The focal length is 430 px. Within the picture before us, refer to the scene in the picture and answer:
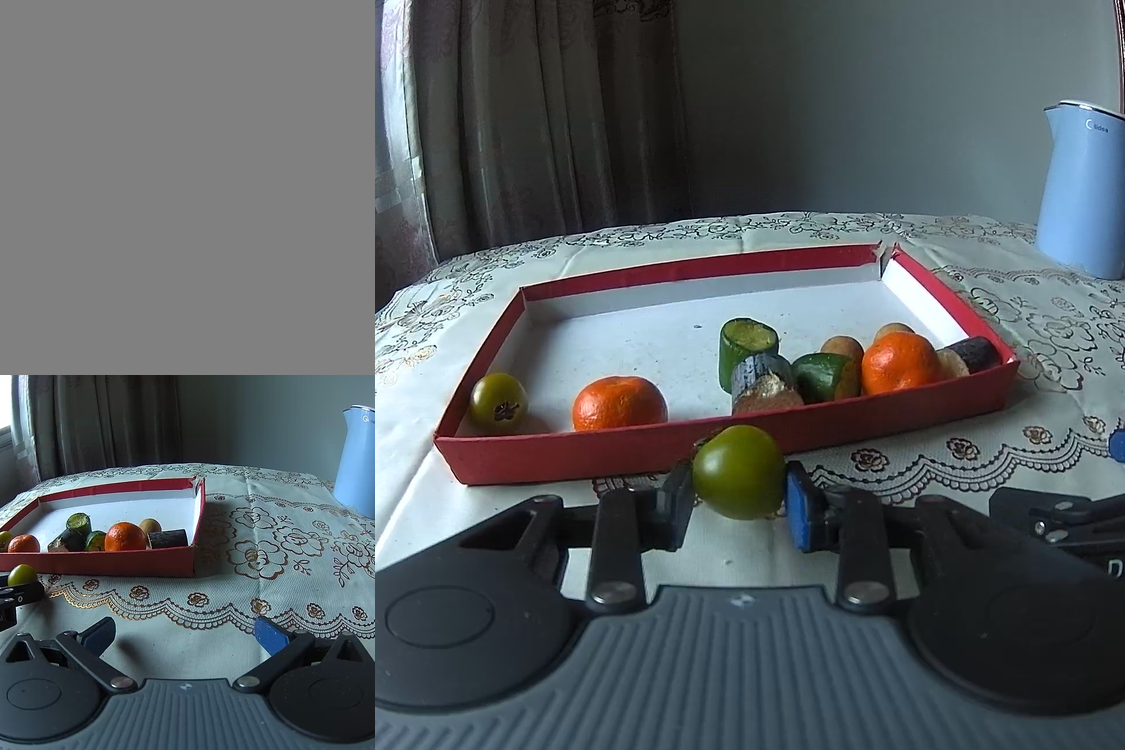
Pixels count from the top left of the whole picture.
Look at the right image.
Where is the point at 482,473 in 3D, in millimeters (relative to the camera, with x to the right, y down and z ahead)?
(-130, 49, 177)

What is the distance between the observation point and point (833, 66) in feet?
2.963

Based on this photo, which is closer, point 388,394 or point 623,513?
point 623,513

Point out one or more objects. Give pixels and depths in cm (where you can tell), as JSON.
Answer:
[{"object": "red tray", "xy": [580, 453], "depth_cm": 17.7}, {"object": "light blue kettle", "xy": [1097, 191]}, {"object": "round green fruit", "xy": [738, 479], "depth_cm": 13.5}]

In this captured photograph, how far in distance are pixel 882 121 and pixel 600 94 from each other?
0.703 m

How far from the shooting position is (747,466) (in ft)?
0.445

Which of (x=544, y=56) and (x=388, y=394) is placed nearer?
(x=388, y=394)

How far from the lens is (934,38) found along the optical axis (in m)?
0.753

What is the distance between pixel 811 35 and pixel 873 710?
4.161 feet

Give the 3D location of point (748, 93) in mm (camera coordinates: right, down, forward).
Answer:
(0, -790, 1024)

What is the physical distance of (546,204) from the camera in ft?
2.448

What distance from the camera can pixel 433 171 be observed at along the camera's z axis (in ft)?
1.642

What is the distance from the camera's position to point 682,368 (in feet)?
0.869

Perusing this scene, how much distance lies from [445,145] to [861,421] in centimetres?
74.5

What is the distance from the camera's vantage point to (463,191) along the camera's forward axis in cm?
56.8

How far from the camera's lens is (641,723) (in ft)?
0.118

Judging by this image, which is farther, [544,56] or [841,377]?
[544,56]

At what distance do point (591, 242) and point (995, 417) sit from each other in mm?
516
